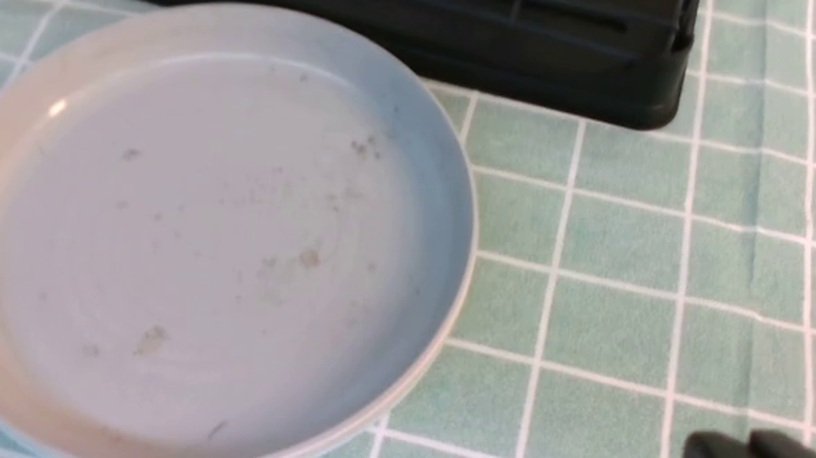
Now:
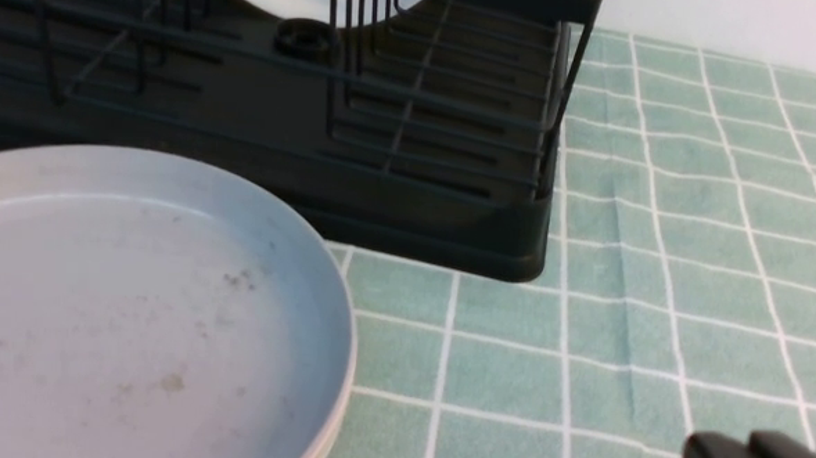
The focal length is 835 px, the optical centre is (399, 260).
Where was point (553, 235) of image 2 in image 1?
[691, 71]
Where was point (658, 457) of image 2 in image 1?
[771, 326]
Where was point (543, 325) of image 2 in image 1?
[669, 181]
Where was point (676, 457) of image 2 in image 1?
[789, 326]
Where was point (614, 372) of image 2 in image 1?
[738, 235]
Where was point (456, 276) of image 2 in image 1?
[582, 124]
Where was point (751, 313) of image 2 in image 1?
out of view
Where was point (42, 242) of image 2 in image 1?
[182, 109]
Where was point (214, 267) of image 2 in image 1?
[341, 133]
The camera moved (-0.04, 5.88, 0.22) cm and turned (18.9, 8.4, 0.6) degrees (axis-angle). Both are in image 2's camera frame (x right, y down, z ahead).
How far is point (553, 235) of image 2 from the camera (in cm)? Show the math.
Same point in image 1: (691, 71)
Lens distortion: small
With the camera's turn undone = (691, 71) rotated by (-18.9, -8.4, -0.6) degrees = (554, 350)
Disparity in y = 350 − 235 = 115 px
Pixels from centre = 350 − 260 = 90 px
Depth = (focal length × move down − pixels from centre × move ahead) ÷ disparity = (835 × 5.88 − 90 × 0.22) ÷ 115 = (4909.8 − 19.8) ÷ 115 = 4890 ÷ 115 = 42.5 cm
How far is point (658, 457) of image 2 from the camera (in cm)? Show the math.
Same point in image 1: (771, 326)
Lens distortion: small
With the camera's turn undone = (771, 326) rotated by (-18.9, -8.4, -0.6) degrees = (657, 606)
Disparity in y = 606 − 457 = 149 px
Pixels from centre = 606 − 260 = 346 px
Depth = (focal length × move down − pixels from centre × move ahead) ÷ disparity = (835 × 5.88 − 346 × 0.22) ÷ 149 = (4909.8 − 76.12) ÷ 149 = 4833.68 ÷ 149 = 32.4 cm
